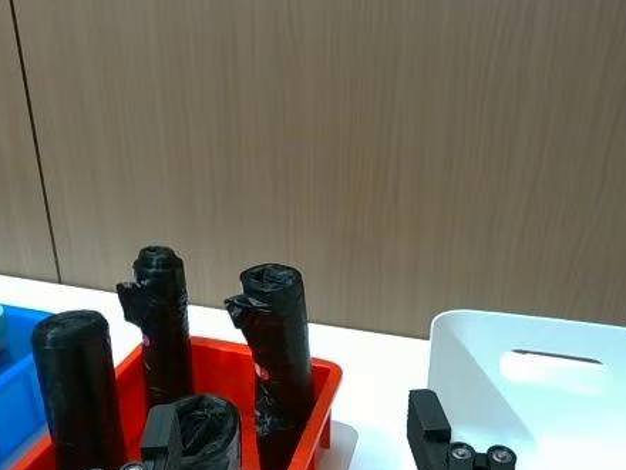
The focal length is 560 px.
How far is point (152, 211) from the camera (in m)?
0.674
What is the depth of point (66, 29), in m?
0.623
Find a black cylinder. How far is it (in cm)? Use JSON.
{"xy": [73, 351], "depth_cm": 32.6}
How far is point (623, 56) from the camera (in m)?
0.474
